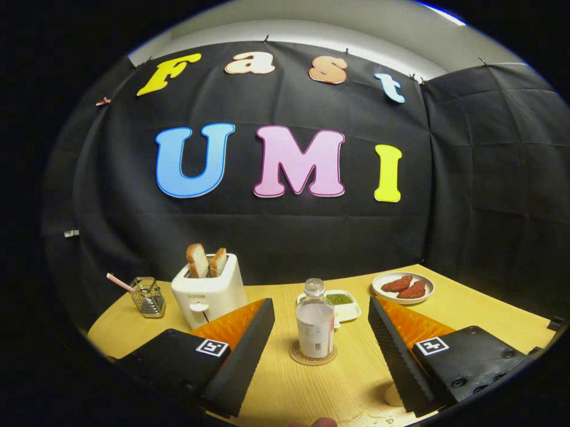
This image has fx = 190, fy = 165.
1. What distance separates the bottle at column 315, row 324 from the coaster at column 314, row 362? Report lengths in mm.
approx. 115 millimetres
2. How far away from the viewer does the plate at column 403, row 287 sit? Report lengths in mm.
approx. 461 millimetres
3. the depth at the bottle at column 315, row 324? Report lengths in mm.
approx. 224 millimetres
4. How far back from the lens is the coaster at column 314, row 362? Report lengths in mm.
approx. 234 millimetres
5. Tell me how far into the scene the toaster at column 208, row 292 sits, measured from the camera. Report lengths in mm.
approx. 284 millimetres
